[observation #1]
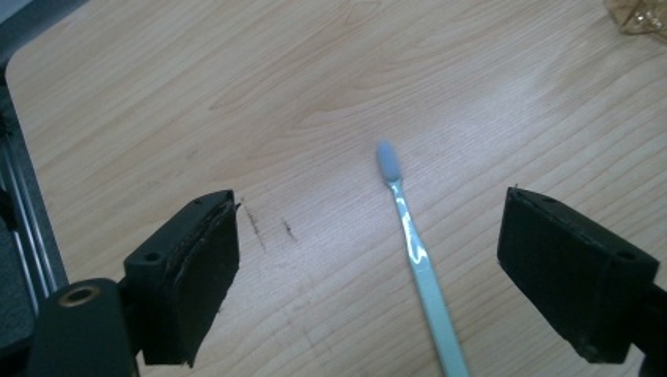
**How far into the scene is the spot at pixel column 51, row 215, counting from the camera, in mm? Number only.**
271

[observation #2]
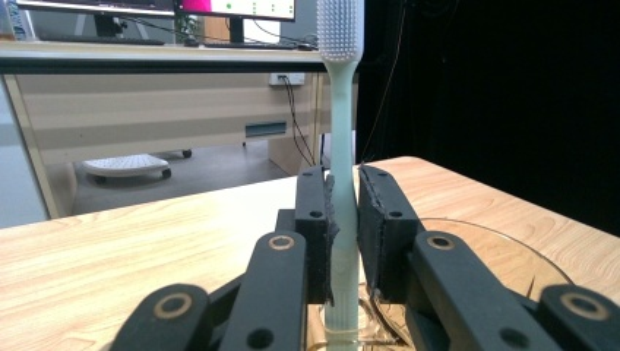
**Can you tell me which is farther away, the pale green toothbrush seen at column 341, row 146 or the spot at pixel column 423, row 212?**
spot at pixel column 423, row 212

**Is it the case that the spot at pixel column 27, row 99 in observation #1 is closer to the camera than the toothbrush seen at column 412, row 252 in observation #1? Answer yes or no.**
No

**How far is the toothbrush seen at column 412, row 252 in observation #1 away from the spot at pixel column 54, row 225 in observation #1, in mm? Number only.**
277

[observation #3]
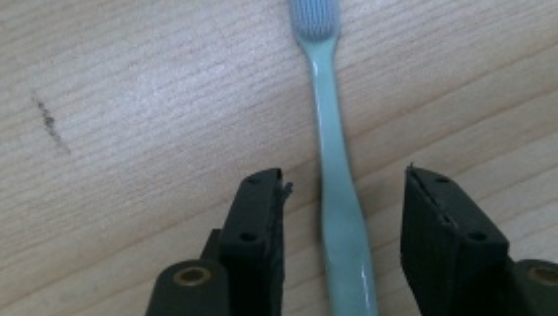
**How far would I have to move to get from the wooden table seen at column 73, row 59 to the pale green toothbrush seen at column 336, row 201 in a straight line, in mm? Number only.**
82

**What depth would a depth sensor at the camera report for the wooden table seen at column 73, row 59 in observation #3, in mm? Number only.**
124

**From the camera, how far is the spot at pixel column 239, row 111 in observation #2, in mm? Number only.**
1473

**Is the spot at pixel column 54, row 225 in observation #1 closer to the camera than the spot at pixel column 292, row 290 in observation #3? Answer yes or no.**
No

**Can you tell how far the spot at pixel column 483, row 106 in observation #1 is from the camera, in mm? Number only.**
229

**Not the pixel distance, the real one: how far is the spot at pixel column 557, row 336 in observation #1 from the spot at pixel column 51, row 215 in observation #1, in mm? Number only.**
366

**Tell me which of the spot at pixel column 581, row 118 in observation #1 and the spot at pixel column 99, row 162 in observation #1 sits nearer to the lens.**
spot at pixel column 581, row 118 in observation #1

